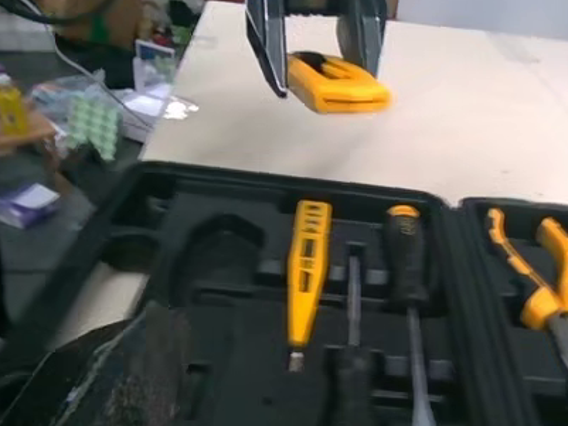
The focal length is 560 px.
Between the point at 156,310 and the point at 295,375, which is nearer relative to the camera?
the point at 156,310

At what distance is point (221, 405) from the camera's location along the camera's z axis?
20.9cm

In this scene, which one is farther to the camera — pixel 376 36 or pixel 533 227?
pixel 533 227

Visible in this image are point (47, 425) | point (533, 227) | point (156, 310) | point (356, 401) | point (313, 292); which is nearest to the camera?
point (47, 425)

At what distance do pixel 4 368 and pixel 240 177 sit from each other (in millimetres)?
168

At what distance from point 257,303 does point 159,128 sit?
0.744 feet

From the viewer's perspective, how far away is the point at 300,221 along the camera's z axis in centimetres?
30.6

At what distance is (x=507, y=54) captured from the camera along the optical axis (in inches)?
27.37

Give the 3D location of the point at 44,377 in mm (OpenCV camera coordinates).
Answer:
(-28, 20, 69)

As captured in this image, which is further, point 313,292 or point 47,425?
point 313,292

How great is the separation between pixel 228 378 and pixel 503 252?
0.530 ft

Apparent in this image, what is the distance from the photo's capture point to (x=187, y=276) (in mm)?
279

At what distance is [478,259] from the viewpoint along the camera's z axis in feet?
0.925

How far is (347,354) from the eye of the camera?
22.6cm

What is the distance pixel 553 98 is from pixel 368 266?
40.6 cm

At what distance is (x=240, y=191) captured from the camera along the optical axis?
334 mm

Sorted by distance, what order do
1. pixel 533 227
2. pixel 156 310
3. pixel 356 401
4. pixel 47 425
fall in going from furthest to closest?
pixel 533 227 → pixel 356 401 → pixel 156 310 → pixel 47 425

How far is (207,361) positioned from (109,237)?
0.289 feet

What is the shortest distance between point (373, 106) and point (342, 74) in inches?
0.88

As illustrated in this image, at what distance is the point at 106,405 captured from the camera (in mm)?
67

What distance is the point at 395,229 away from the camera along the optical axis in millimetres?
299

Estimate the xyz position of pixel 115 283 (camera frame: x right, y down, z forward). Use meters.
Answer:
(-0.082, 0.035, 0.282)

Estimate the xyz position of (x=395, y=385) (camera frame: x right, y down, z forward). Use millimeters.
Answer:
(45, 70, 219)
